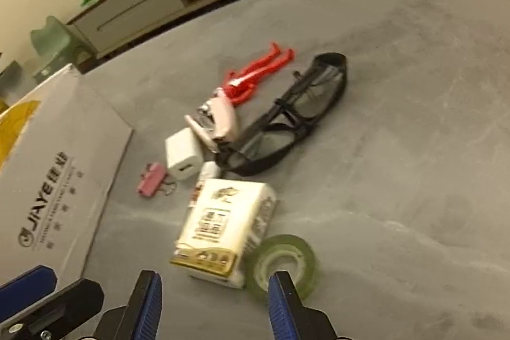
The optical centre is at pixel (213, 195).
Operator: With axes x right, y down, z forward, give the vector in cm that goes from the camera to the green tape roll.
Robot: (5.1, 4.2, 22.4)
